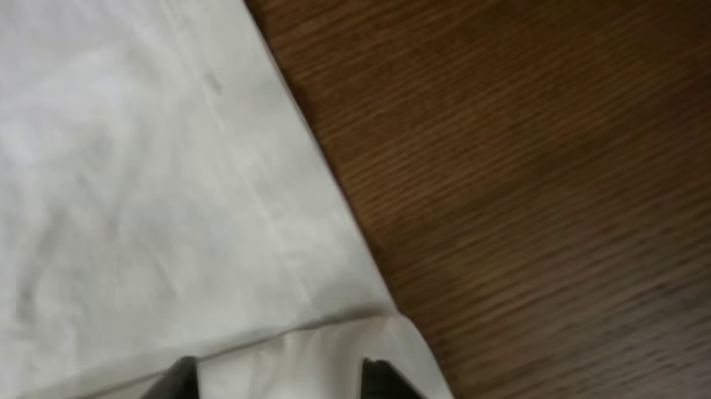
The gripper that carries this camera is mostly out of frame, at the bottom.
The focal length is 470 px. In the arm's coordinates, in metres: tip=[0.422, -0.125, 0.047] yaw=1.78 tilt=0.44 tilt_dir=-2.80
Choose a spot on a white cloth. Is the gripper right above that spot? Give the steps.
White cloth: at (93, 229)
Going straight down, the gripper lands at: (303, 316)
Offset right in the picture ~ -0.071 m
Offset up in the picture ~ 0.027 m
Picture right, in the arm's axes = (cos(yaw), sin(yaw)) = (cos(1.78), sin(1.78)) = (-0.208, 0.978)
Picture up, in the arm's axes = (-sin(yaw), cos(yaw)) = (-0.978, -0.208)
Move = offset right * picture right + offset up * picture up = -0.071 * (-0.208, 0.978) + 0.027 * (-0.978, -0.208) = (-0.012, -0.075) m
New position = tip + move = (0.422, -0.125) + (-0.012, -0.075) = (0.410, -0.200) m
Distance to move = sqrt((-0.012)**2 + (-0.075)**2) = 0.076 m
Lined up (within 0.02 m)? 0.076 >= 0.02, so no
